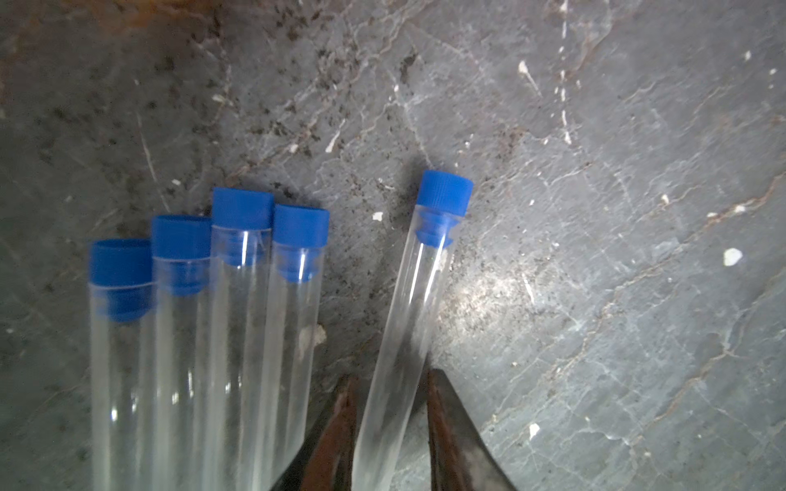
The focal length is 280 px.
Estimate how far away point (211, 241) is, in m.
0.08
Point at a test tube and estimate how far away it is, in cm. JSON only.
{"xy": [446, 190], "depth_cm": 8.3}
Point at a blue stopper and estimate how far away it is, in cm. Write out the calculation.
Position in the image: (121, 261)
Endpoints: (120, 239), (120, 322)
Size in the image = 322 − 239 = 83 px
True size ≈ 2.3 cm
Depth = focal length × true size / size in the image = 280 × 2.3 / 83 = 7.8 cm
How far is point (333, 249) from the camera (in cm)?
9.1
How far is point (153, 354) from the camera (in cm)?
8.8
